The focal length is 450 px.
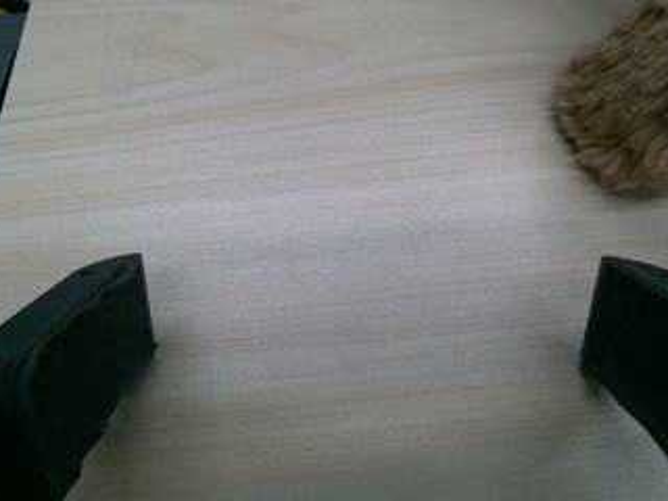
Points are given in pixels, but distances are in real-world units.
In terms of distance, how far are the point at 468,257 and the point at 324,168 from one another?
0.143 ft

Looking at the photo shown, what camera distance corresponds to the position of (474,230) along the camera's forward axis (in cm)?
11.3

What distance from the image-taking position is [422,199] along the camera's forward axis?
0.383 feet

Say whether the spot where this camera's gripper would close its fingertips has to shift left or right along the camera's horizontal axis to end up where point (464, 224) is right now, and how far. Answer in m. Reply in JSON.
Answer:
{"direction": "right", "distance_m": 0.025}

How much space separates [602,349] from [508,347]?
0.021 metres

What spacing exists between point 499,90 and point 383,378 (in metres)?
0.091

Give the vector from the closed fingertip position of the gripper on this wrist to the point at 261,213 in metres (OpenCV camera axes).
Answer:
(-0.026, -0.017, 0.001)

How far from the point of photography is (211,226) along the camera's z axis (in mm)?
113

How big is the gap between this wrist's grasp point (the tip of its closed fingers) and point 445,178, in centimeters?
3.5

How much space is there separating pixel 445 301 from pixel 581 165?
55 millimetres

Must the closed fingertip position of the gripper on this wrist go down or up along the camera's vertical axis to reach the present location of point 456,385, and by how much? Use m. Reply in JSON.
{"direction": "down", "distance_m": 0.021}

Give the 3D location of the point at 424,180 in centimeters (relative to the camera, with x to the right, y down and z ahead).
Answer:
(2.4, -1.8, 11.9)

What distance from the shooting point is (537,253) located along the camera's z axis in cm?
11.0

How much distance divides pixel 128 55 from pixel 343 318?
0.353ft

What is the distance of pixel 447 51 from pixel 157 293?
4.34 inches

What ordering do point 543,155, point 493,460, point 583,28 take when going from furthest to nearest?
point 583,28 → point 543,155 → point 493,460

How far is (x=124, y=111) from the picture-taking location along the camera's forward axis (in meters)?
0.130

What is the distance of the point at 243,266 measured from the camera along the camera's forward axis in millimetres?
109

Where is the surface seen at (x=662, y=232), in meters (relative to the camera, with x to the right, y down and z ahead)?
(0.081, -0.004, 0.112)

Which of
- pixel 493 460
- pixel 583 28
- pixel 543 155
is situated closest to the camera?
pixel 493 460

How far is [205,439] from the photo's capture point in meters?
0.092

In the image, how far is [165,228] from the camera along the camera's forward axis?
11.3cm

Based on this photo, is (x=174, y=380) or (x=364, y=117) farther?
(x=364, y=117)

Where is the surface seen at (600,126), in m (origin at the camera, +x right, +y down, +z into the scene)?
(0.069, -0.032, 0.118)

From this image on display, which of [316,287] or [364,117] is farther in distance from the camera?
[364,117]

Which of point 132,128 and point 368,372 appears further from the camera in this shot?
point 132,128

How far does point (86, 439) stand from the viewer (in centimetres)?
6.6
